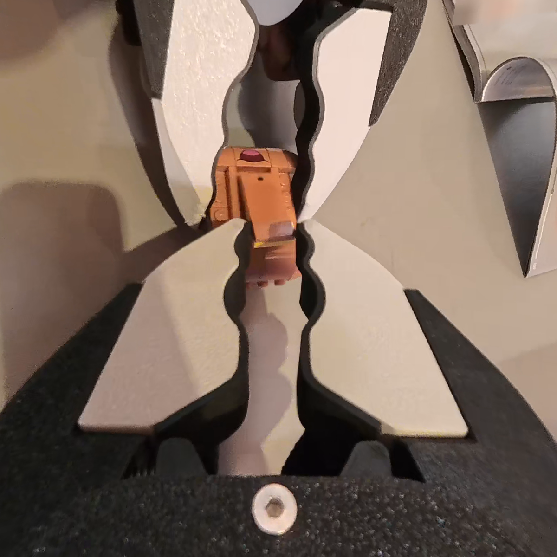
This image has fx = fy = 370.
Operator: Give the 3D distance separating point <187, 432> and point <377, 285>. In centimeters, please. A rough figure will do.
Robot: Roughly 6 centimetres.
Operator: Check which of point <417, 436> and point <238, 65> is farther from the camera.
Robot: Point <238, 65> is deeper.
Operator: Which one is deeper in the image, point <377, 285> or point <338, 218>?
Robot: Point <338, 218> is further.
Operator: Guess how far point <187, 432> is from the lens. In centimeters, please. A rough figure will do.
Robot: Somewhere near 7 centimetres.
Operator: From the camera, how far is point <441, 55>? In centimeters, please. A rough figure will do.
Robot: Roughly 26 centimetres.
